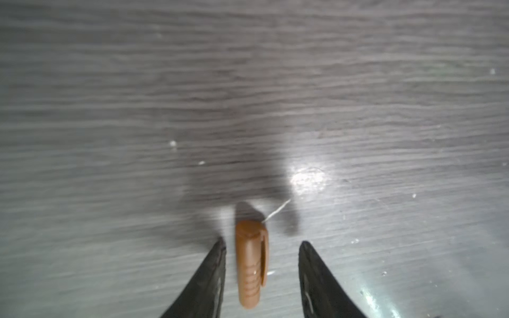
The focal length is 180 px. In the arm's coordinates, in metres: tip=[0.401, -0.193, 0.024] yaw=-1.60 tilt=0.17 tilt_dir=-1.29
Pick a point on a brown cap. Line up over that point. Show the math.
Brown cap: at (249, 264)
Spot straight below the gripper: (259, 253)
Gap right in the image ≈ -0.006 m
Gap up in the image ≈ 0.002 m
Image right, in the arm's axes = (cos(yaw), sin(yaw)) = (cos(-1.60), sin(-1.60)) = (-0.029, -1.000)
Image up, in the arm's axes = (-sin(yaw), cos(yaw)) = (1.000, -0.029)
Move = gap right × image right + gap up × image up = -0.006 × (-0.029, -1.000) + 0.002 × (1.000, -0.029) = (0.002, 0.006) m
Target = tip + move = (0.401, -0.193) + (0.002, 0.006) = (0.403, -0.187) m
Distance to move = √(0.002² + 0.006²) = 0.006 m
Lined up to begin with (within 0.02 m)? 0.006 < 0.02, so yes
